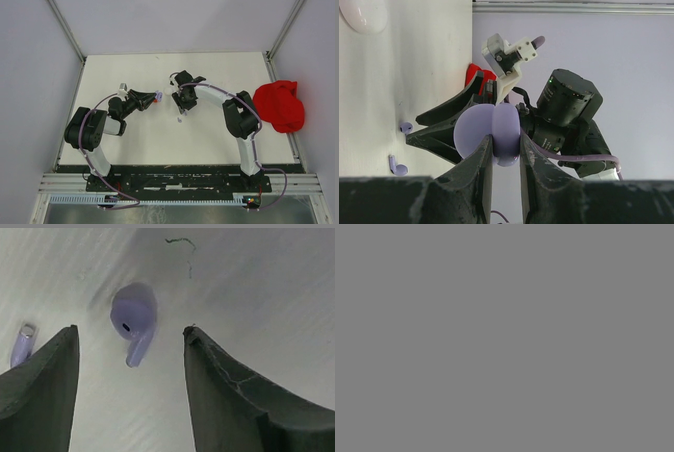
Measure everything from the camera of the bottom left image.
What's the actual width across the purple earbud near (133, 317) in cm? 1.7 cm
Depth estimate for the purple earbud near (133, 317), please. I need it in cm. 14.7 cm
